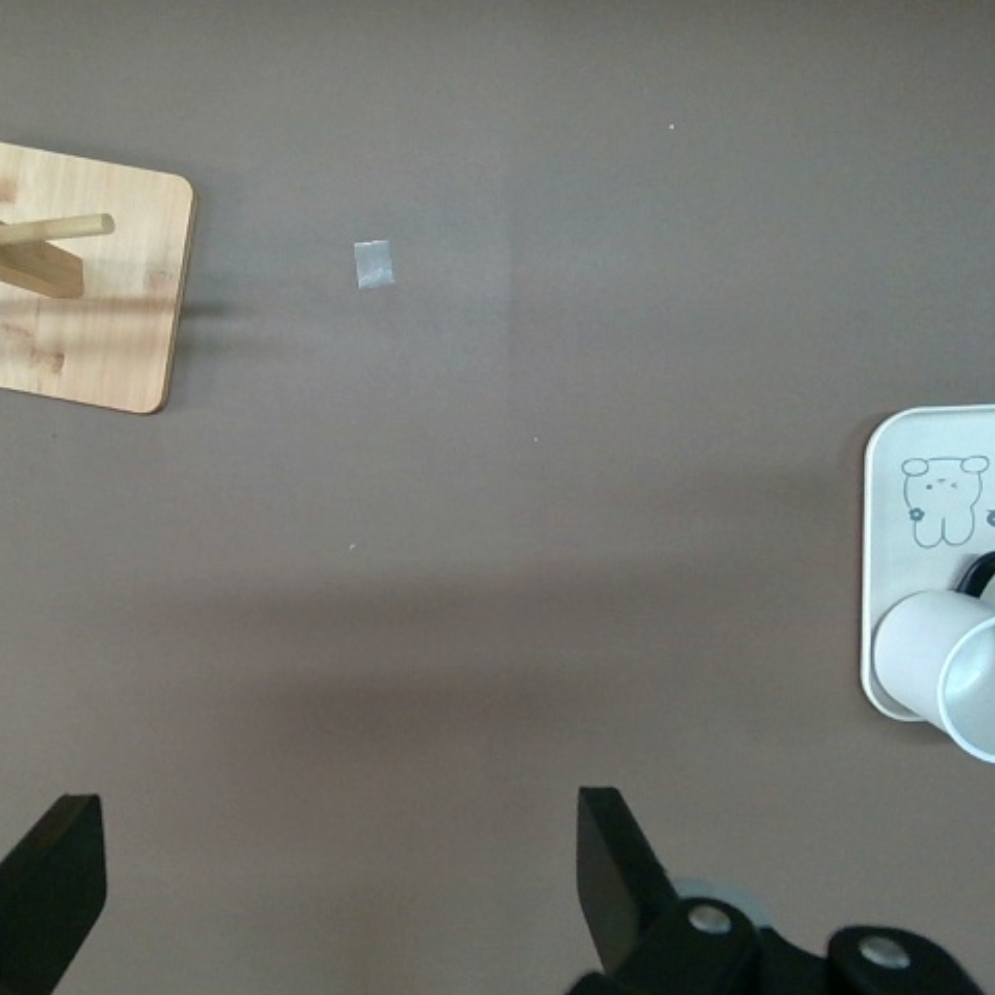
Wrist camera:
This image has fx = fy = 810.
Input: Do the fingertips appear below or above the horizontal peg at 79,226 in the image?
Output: below
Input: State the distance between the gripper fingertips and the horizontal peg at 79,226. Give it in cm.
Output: 32.5 cm
